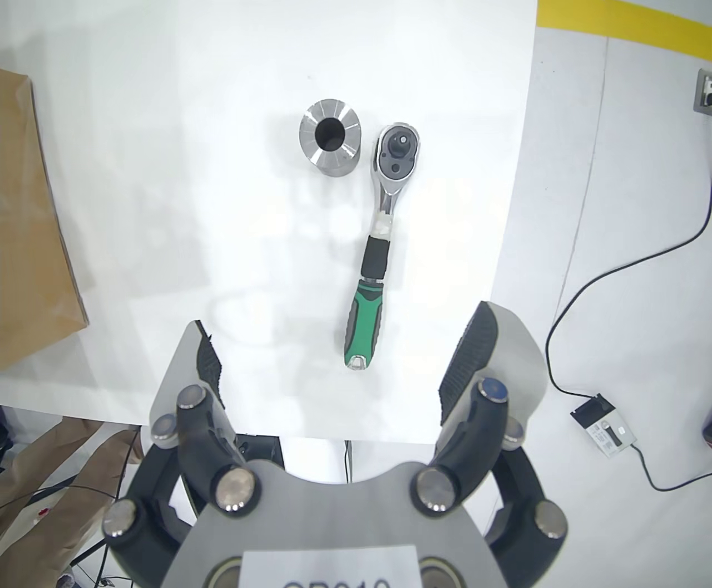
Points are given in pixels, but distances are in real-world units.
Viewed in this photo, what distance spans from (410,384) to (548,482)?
1335 millimetres

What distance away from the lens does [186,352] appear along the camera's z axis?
95 mm

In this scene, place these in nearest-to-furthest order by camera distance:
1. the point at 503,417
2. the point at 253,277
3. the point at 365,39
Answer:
the point at 503,417, the point at 365,39, the point at 253,277

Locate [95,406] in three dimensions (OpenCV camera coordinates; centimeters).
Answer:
(-30.7, 13.9, 31.3)

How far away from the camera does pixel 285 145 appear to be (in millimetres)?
210

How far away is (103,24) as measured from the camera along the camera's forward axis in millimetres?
184

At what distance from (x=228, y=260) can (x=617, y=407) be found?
4.595ft

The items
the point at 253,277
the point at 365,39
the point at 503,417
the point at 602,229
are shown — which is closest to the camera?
the point at 503,417

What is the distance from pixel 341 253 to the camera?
23.7cm

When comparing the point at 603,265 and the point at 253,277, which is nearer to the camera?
the point at 253,277

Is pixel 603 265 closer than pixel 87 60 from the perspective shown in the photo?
No

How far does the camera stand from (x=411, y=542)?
0.051 meters

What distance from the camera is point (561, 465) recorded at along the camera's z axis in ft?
3.402

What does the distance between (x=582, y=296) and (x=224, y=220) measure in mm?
1046

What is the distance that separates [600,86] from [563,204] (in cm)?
33.2

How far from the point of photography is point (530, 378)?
77 millimetres

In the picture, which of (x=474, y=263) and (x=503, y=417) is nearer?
(x=503, y=417)

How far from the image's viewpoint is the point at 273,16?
0.180 m

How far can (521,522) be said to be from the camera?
0.201ft

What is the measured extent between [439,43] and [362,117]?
76 millimetres

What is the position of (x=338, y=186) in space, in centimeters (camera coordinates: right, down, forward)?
(-0.7, -8.6, 21.8)

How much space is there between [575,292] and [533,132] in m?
0.507

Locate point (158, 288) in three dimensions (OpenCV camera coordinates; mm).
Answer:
(-183, -4, 257)
